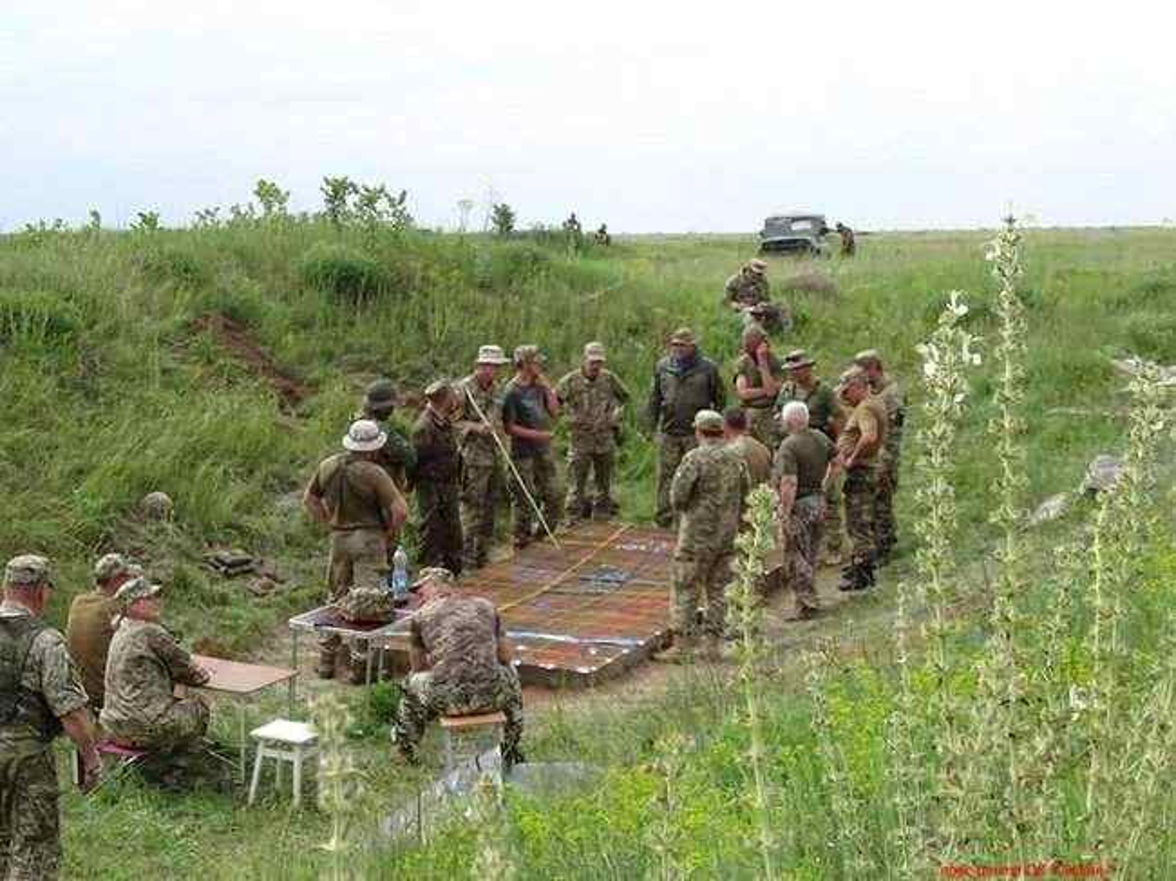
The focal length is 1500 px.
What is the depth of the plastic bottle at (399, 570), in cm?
1114.8
